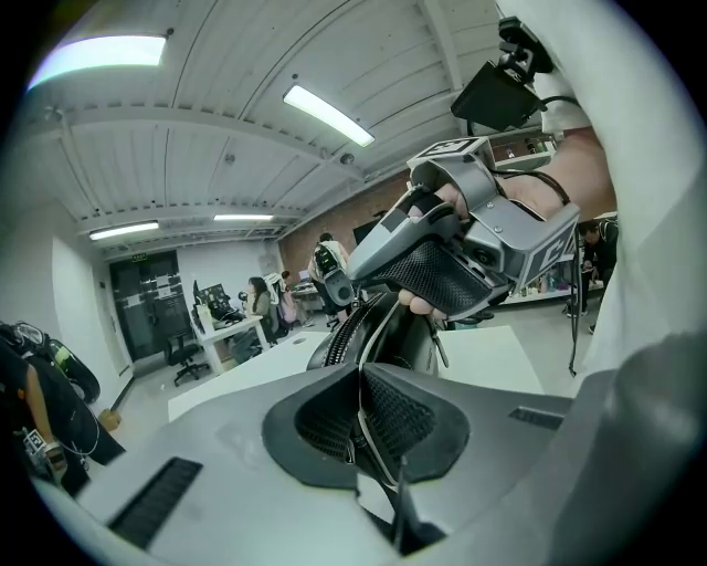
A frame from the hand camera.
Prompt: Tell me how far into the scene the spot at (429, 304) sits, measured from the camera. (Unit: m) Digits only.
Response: 0.137

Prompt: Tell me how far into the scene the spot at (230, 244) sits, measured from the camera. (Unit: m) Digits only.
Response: 3.730

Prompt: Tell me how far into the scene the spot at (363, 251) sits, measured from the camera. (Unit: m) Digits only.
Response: 0.142

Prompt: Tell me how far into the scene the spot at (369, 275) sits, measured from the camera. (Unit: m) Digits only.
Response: 0.146

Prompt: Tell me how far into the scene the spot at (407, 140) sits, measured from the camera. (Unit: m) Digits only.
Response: 2.175

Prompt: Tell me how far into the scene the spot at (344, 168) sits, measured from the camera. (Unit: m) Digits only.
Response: 2.450

